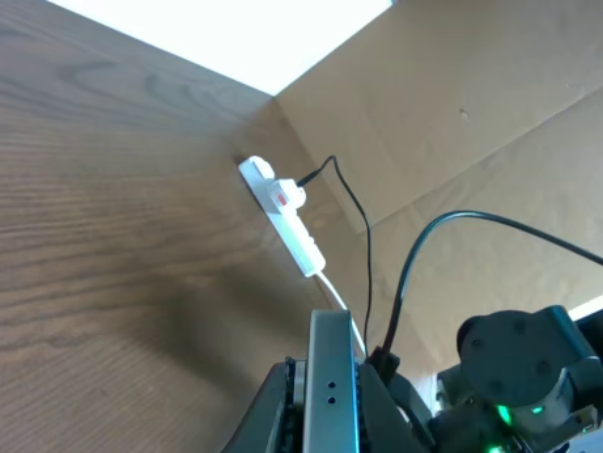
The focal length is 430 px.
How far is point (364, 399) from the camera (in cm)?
7.5
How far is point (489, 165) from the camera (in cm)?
97.3
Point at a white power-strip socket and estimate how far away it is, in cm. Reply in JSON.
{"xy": [279, 197], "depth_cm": 65.3}
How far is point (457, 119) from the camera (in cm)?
98.3
